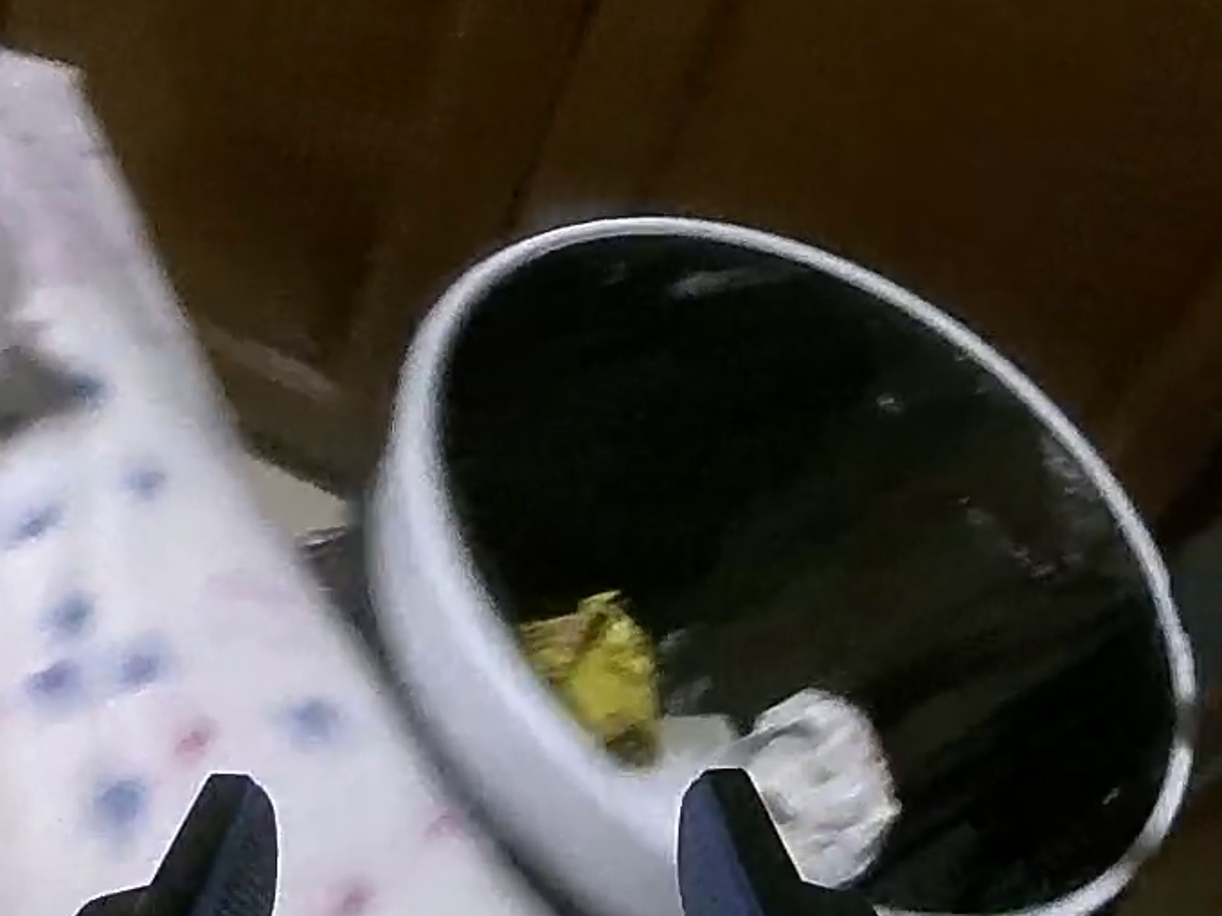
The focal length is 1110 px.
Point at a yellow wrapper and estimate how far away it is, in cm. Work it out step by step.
Position in the image: (603, 663)
Edge pixels: (562, 615), (659, 738)
Apparent size = √((659 - 562)² + (738 - 615)²) = 157 px
Actual size ≈ 5.0 cm
Distance = focal length × actual size / apparent size = 1110 × 5.0 / 157 = 35.4 cm
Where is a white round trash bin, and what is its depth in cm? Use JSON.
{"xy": [522, 762], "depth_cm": 17.9}
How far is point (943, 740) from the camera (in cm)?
30.1
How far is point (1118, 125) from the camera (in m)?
0.475
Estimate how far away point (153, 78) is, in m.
0.660
